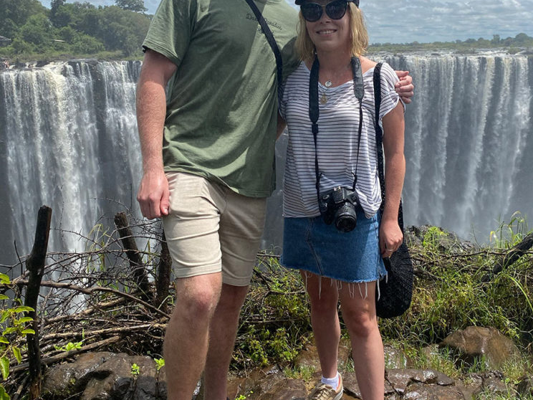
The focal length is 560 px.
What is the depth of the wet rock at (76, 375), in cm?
260.7
